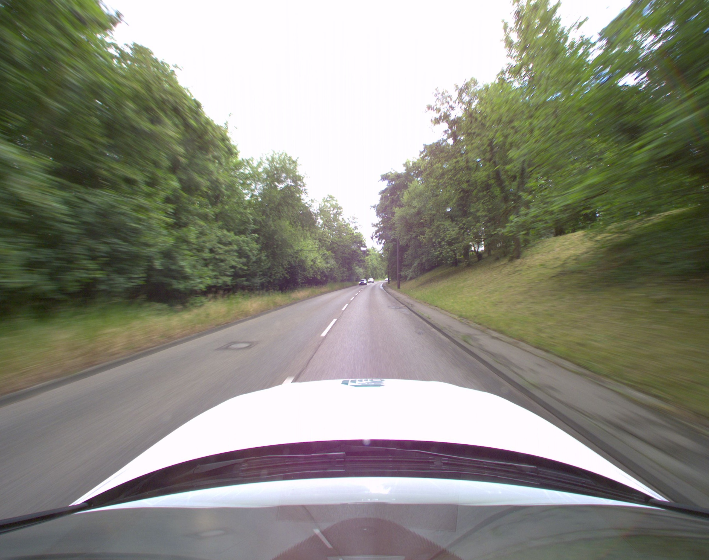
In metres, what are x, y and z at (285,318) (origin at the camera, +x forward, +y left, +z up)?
(10.34, 2.86, -1.56)

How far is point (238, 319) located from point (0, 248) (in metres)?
6.11

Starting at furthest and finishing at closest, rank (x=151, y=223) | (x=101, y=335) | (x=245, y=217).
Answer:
(x=245, y=217), (x=151, y=223), (x=101, y=335)

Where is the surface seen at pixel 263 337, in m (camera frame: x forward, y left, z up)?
(7.00, 2.53, -1.54)

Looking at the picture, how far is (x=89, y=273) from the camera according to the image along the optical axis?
6.61m

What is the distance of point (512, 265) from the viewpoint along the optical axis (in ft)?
49.9

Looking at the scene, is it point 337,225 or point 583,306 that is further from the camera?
point 337,225

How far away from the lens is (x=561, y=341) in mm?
4956

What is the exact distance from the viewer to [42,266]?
5032 millimetres

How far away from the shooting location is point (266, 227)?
16.0 m

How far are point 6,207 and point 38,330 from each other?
1989 mm

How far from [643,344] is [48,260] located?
1041 centimetres

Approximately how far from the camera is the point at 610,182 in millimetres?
4812

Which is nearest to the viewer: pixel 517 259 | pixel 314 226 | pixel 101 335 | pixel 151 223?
pixel 101 335

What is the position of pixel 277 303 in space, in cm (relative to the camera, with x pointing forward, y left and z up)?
(1464, 452, -135)

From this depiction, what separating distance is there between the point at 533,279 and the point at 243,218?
14.0m

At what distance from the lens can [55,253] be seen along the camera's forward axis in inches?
203

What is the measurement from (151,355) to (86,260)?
2.43 m

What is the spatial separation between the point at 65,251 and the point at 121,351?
2.29 meters

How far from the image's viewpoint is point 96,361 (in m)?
4.61

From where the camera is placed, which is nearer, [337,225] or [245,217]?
[245,217]

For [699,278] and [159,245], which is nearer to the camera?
[699,278]

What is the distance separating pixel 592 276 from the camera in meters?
8.13
